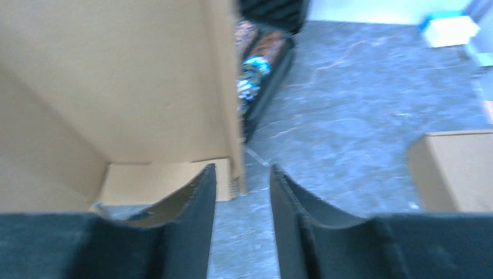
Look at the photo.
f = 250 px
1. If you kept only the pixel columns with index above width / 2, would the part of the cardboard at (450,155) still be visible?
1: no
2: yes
2
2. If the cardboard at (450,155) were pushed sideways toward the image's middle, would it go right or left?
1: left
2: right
1
